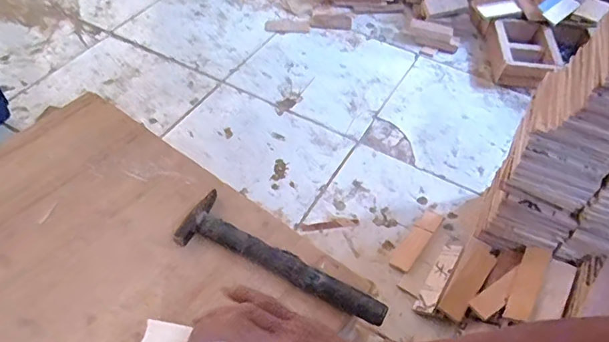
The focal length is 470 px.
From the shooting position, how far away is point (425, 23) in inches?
41.53

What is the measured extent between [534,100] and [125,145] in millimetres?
542

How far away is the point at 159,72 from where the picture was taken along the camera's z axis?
94.1 centimetres

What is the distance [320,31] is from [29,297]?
2.597ft

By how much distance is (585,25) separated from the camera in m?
0.968

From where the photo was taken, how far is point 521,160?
568mm

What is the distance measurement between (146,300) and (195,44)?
647 millimetres

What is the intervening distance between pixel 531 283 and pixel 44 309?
1.912ft

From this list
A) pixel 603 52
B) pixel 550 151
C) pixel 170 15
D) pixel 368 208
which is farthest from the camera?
pixel 170 15

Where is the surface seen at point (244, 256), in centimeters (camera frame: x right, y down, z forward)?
(-6.9, 9.8, 53.6)

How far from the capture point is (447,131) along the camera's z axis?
867 mm

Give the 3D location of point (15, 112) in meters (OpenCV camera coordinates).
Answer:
(-0.521, -0.105, 0.849)

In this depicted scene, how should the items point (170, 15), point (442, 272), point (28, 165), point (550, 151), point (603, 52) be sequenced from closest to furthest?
point (603, 52) < point (550, 151) < point (28, 165) < point (442, 272) < point (170, 15)

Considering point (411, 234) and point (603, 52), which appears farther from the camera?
point (411, 234)

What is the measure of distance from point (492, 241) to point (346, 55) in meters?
0.507

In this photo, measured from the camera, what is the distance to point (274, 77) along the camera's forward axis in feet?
3.097

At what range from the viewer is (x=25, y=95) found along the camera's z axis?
34.77 inches

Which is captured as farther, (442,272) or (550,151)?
(442,272)

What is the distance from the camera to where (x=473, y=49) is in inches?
40.62

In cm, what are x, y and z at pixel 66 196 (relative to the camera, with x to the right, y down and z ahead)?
(-29.1, 3.1, 57.6)

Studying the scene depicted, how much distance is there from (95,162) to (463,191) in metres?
0.570

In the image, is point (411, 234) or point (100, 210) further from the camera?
point (411, 234)

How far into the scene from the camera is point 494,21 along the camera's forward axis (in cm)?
100.4
